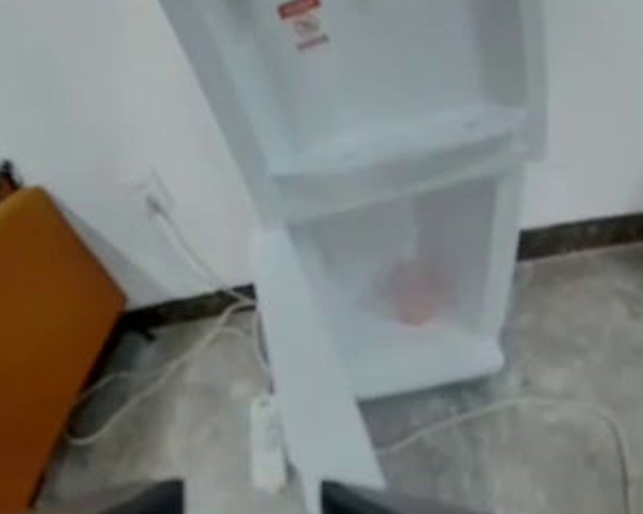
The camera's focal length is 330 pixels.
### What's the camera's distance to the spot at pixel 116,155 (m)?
around 0.566 m

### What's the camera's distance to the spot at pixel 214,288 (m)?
around 0.798 m

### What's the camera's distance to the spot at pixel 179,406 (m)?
around 0.648 m

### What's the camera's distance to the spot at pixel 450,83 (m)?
around 0.301 m

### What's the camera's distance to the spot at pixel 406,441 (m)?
around 0.499 m

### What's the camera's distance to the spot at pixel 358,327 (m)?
around 0.626 m

